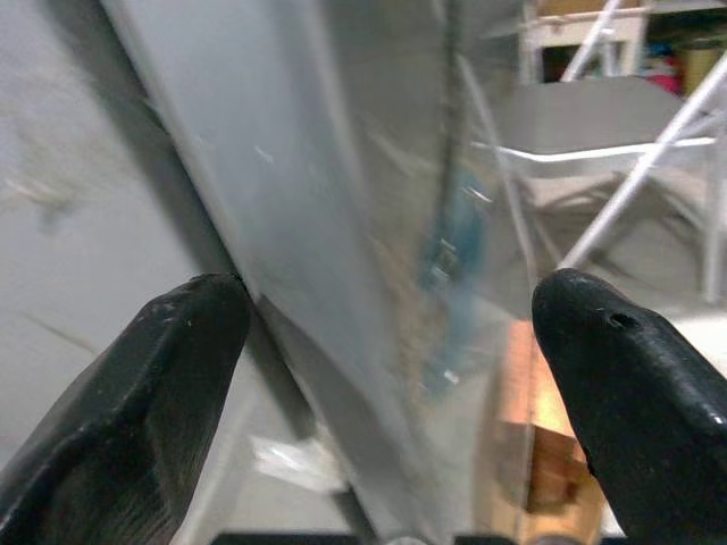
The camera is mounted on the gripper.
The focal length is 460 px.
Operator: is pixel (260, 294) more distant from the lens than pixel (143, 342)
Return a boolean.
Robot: true
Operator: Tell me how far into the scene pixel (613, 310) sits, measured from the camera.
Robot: From the viewpoint of this photo, pixel (613, 310) is 74 millimetres away.
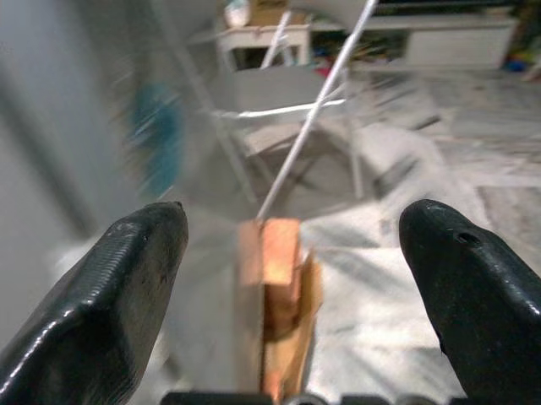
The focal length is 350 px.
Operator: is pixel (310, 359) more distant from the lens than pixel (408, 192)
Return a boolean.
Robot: false
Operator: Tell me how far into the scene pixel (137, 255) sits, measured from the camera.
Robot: From the viewpoint of this photo, pixel (137, 255) is 68 millimetres away.
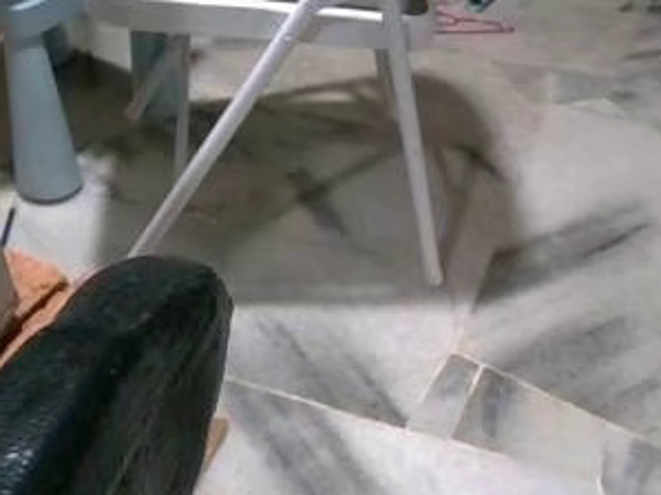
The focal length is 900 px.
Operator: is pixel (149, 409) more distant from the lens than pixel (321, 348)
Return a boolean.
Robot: false
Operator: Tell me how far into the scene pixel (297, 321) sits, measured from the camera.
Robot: From the viewpoint of this photo, pixel (297, 321) is 1124 millimetres away.
